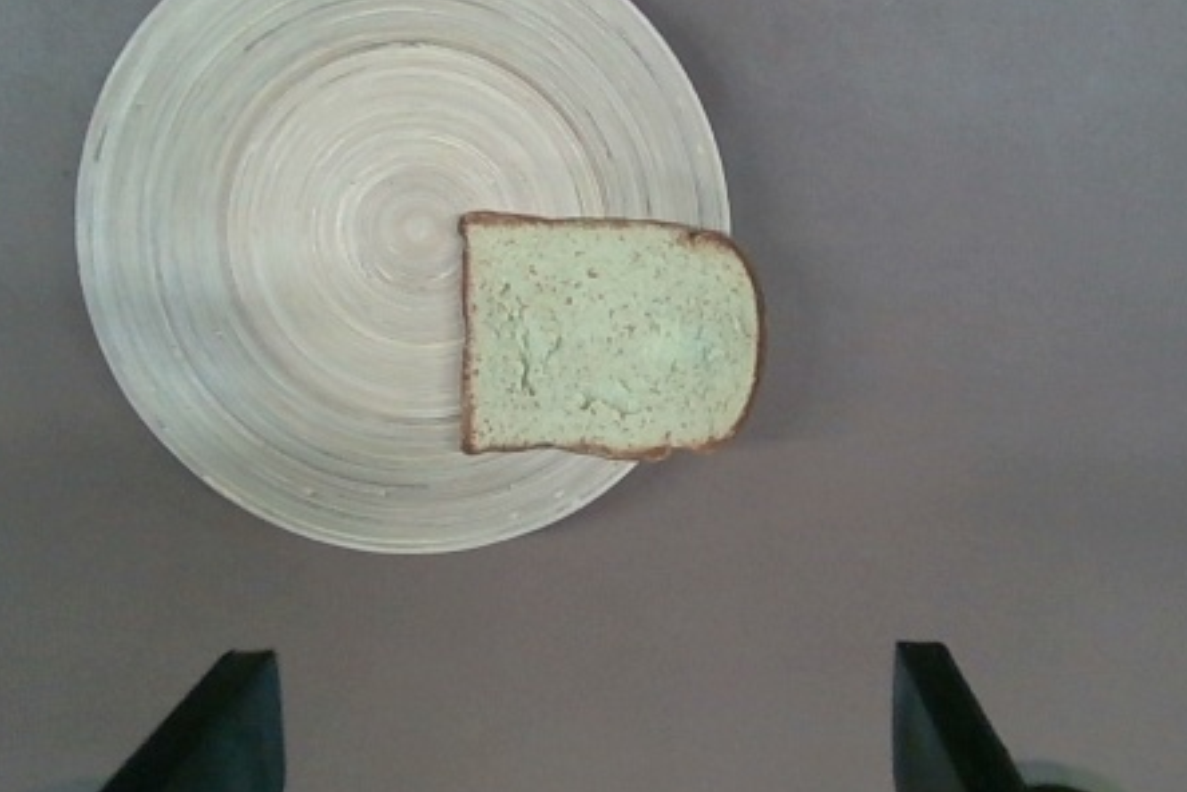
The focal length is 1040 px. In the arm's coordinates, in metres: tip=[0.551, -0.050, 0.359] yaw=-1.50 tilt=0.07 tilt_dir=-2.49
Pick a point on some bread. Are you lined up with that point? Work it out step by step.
Bread: at (610, 327)
Where the gripper would land: (610, 312)
Error right in the picture ≈ 0.001 m
Error up in the picture ≈ -0.007 m
Picture right, in the arm's axes = (cos(yaw), sin(yaw)) = (cos(-1.50), sin(-1.50)) = (0.071, -0.997)
Picture up, in the arm's axes = (-sin(yaw), cos(yaw)) = (0.997, 0.071)
Move = error right × picture right + error up × picture up = 0.001 × (0.071, -0.997) + (-0.007) × (0.997, 0.071) = (-0.007, -0.001) m
Goal = tip + move = (0.551, -0.050) + (-0.007, -0.001) = (0.544, -0.051) m
Length of the move = √((-0.007)² + (-0.001)²) = 0.007 m
Lined up (within 0.02 m)? 0.007 < 0.02, so yes
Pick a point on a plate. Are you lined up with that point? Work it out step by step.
Plate: at (372, 73)
Where the gripper would land: (610, 312)
Error right in the picture ≈ -0.109 m
Error up in the picture ≈ 0.112 m
Picture right, in the arm's axes = (cos(yaw), sin(yaw)) = (cos(-1.50), sin(-1.50)) = (0.071, -0.997)
Picture up, in the arm's axes = (-sin(yaw), cos(yaw)) = (0.997, 0.071)
Move = error right × picture right + error up × picture up = -0.109 × (0.071, -0.997) + 0.112 × (0.997, 0.071) = (0.104, 0.117) m
Goal = tip + move = (0.551, -0.050) + (0.104, 0.117) = (0.655, 0.067) m
Length of the move = √(0.104² + 0.117²) = 0.157 m
Lined up (within 0.02 m)? 0.157 ≥ 0.02, so no
